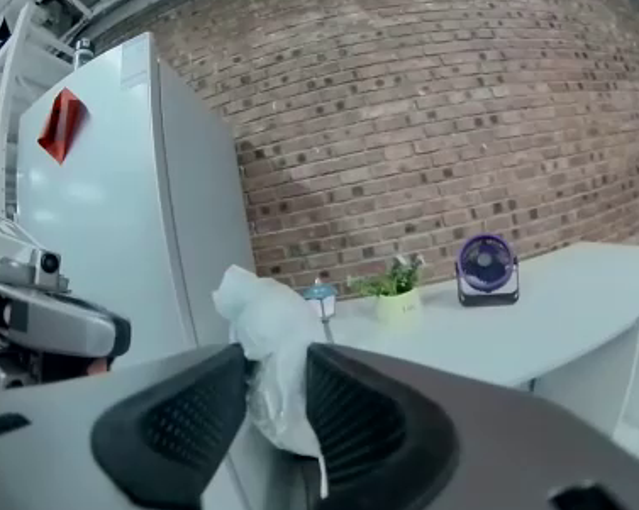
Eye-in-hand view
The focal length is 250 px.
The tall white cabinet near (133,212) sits 378 millimeters from the camera.
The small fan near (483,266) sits 649 millimeters from the camera.
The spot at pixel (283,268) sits 1006 millimeters from the camera.
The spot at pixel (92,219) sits 379 millimeters from the camera.
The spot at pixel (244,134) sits 945 millimeters from the camera.
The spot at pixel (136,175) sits 370 millimeters from the camera.
